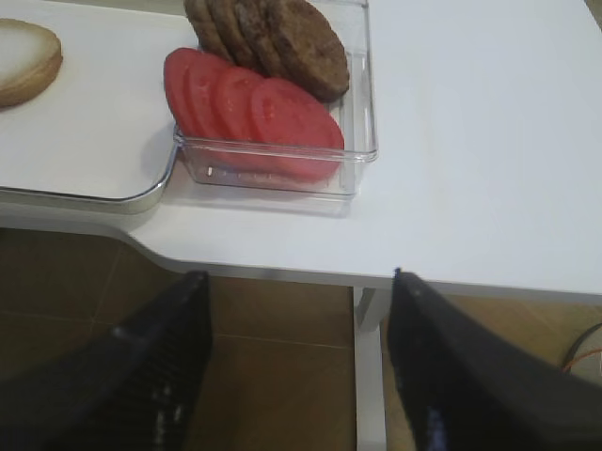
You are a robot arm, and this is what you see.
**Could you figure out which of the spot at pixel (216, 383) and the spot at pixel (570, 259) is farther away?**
The spot at pixel (216, 383)

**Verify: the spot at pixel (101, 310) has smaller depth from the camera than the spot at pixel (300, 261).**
No

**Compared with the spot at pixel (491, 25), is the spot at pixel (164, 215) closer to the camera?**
Yes

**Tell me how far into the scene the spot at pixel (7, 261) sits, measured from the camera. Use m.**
1.146m

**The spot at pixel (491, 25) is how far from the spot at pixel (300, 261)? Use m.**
0.348m

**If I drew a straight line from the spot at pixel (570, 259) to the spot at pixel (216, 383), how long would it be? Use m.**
0.838m

